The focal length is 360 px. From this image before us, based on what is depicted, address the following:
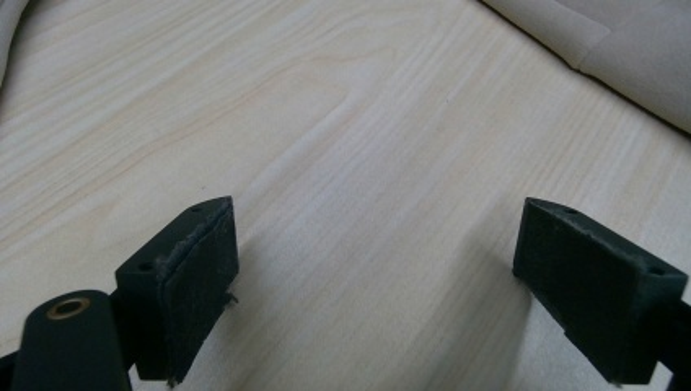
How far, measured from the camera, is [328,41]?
0.492 feet

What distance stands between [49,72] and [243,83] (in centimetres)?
7.9

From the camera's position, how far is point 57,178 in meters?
0.119

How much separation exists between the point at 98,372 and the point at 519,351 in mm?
94

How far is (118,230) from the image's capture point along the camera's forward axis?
11.0 centimetres

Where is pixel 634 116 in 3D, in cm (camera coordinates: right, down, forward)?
(10.8, -3.0, 13.1)

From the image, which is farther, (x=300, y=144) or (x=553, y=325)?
(x=300, y=144)

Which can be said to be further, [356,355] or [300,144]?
[300,144]

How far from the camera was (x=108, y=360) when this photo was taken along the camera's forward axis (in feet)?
0.156

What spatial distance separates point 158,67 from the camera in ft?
0.468

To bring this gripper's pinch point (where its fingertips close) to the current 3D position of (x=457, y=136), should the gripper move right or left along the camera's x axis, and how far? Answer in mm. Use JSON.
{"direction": "right", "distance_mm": 30}

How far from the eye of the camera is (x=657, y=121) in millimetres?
130

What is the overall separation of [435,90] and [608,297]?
93 mm

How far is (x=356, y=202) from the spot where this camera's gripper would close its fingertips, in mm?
8

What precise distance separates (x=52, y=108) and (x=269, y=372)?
127 mm

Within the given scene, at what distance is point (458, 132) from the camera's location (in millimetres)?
127

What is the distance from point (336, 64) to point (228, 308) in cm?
10.0

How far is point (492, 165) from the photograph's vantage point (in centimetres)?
12.1

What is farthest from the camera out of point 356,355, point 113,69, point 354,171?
point 113,69

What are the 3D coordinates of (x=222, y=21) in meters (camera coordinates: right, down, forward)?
(-0.055, -0.077, 0.156)

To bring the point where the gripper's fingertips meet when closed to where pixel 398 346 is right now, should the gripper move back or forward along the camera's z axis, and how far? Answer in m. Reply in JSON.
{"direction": "back", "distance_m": 0.019}

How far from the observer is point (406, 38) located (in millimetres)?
151

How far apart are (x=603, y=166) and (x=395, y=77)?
0.081m

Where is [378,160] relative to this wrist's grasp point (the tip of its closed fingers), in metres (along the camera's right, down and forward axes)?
(0.002, -0.020, 0.008)

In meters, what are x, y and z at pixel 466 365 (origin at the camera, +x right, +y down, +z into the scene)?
(0.032, 0.045, 0.093)

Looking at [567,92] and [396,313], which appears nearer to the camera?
[396,313]

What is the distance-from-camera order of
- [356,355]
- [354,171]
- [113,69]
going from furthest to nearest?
[113,69] → [354,171] → [356,355]
